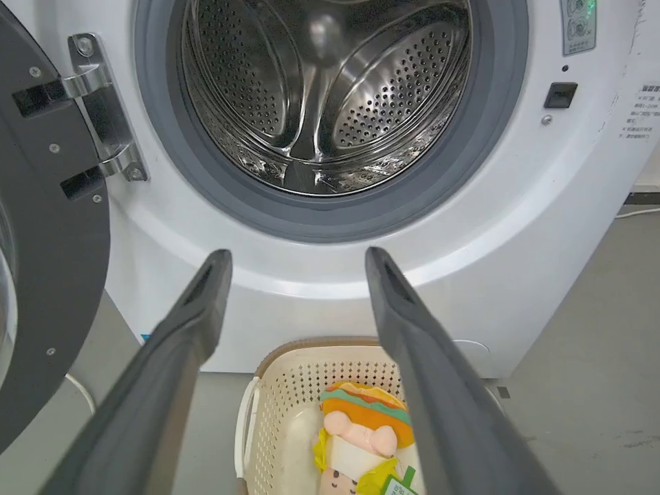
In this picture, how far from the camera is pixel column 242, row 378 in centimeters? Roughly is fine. 60 centimetres
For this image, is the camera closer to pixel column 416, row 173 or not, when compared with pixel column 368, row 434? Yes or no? yes
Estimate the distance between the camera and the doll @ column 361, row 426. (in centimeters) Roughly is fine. 47 centimetres
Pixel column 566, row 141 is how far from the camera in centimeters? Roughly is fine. 32 centimetres
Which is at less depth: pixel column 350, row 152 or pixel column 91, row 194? pixel column 91, row 194
